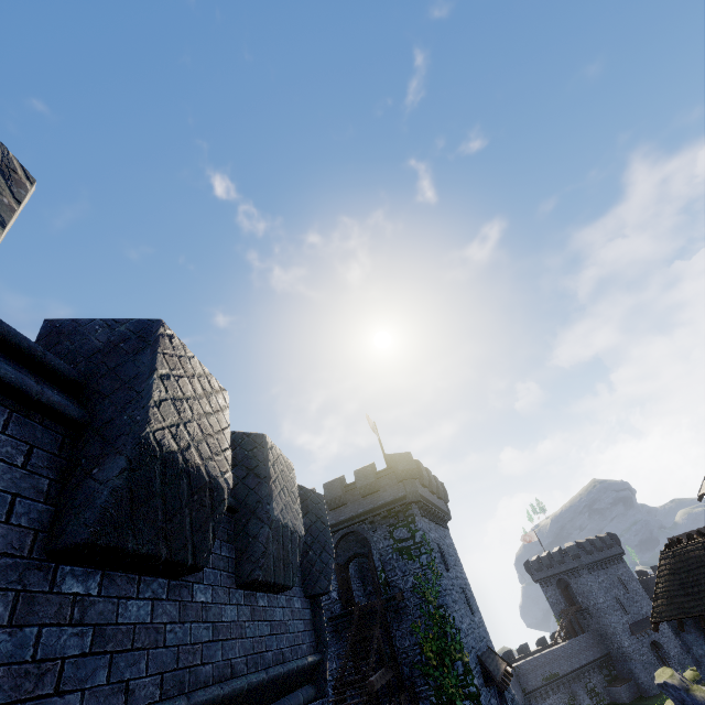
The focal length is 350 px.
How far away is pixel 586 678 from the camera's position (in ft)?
151

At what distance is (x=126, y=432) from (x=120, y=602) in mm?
1171

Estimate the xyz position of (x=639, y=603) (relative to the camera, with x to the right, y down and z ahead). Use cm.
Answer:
(4233, 3697, 5200)

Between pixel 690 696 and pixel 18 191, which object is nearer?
pixel 18 191

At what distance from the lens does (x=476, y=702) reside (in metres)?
17.2

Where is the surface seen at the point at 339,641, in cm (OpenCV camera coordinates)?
(-75, 1702, 2075)

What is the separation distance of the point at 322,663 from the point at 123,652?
190 inches

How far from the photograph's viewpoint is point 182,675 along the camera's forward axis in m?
2.78

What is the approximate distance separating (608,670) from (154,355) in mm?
72001

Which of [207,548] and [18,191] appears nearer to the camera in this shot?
[18,191]

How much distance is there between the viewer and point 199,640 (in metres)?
3.11

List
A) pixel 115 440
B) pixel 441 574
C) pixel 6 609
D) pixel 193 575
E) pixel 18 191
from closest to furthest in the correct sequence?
pixel 6 609 < pixel 18 191 < pixel 115 440 < pixel 193 575 < pixel 441 574

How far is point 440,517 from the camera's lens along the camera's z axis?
1079 inches

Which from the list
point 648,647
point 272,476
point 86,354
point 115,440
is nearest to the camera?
point 115,440

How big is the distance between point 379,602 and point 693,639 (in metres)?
18.5

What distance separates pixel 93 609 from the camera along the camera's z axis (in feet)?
7.25

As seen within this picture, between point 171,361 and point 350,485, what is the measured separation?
23.9m

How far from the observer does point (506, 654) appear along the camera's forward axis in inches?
1905

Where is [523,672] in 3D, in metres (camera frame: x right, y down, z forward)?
(21.29, 39.77, 43.81)

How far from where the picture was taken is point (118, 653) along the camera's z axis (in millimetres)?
2289

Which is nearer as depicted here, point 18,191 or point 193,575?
point 18,191

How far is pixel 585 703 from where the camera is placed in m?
43.2

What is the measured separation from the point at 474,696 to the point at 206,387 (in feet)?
75.0
